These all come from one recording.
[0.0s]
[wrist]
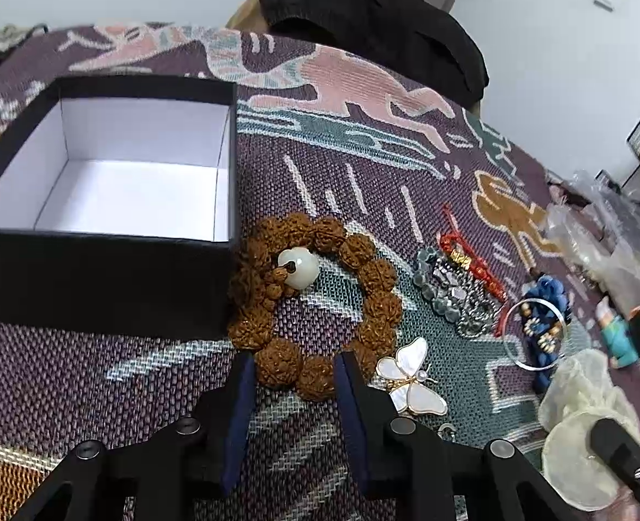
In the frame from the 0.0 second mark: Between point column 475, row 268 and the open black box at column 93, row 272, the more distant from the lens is point column 475, row 268.
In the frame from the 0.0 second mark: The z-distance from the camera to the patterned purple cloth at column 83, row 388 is 9.7 cm.
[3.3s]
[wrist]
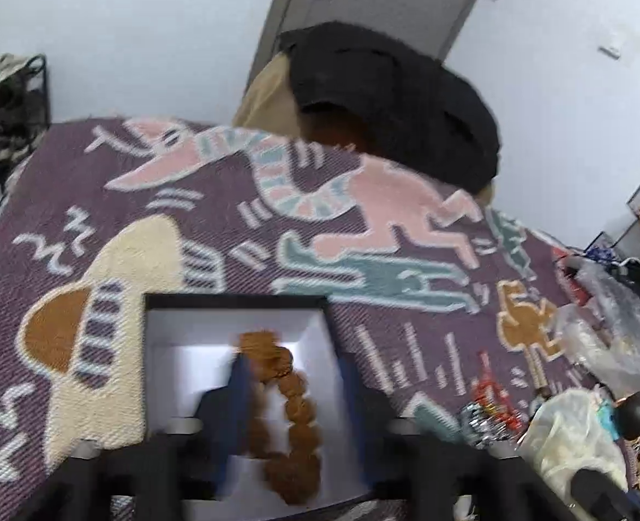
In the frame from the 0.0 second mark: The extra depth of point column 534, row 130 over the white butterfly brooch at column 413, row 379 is 76.2 cm.
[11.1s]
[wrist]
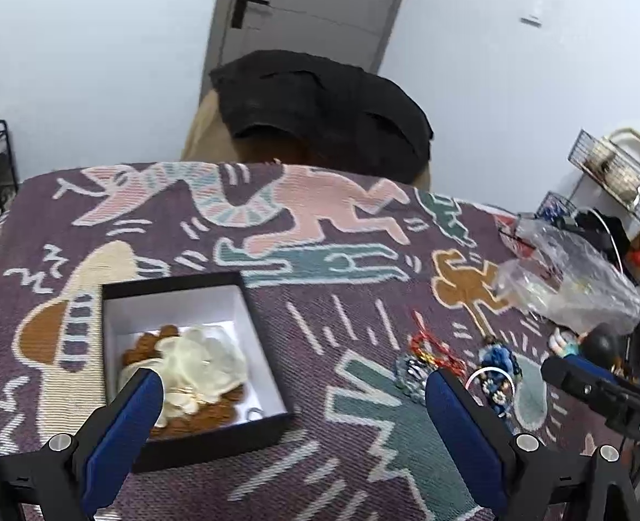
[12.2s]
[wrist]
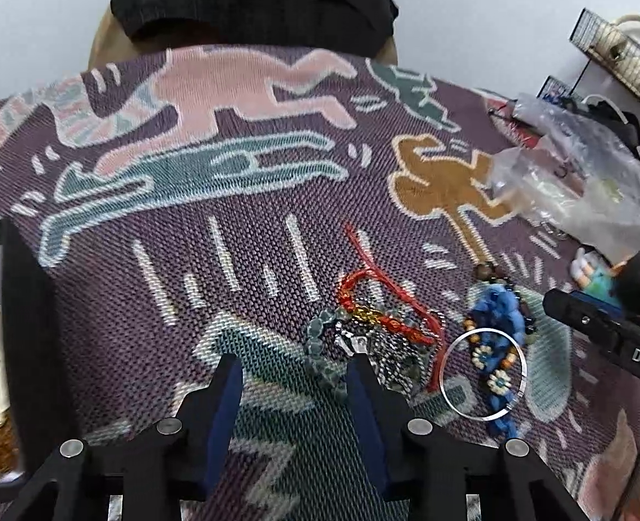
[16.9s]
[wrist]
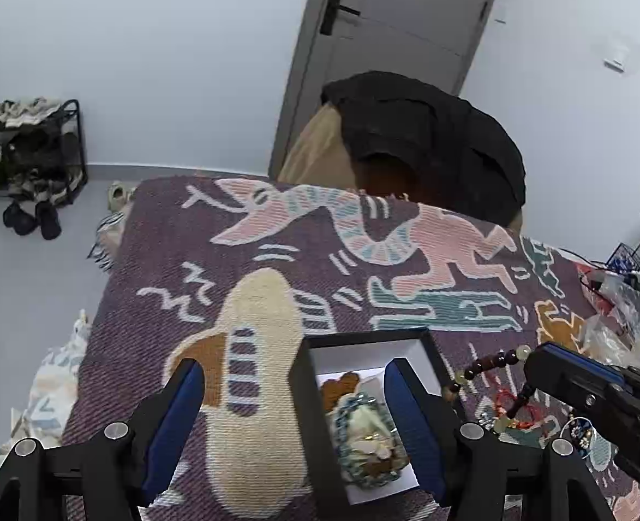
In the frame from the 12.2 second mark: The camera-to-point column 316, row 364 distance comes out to 15.5 cm.
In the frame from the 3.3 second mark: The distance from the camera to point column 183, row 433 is 7.1 cm.
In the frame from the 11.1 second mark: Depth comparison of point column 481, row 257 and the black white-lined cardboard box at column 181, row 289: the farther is point column 481, row 257.
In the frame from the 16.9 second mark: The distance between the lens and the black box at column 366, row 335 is 24.0 cm.
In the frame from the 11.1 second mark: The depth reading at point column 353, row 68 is 67.7 cm.
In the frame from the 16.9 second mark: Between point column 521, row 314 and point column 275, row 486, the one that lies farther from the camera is point column 521, row 314.
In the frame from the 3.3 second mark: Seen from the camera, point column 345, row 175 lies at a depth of 37.5 cm.
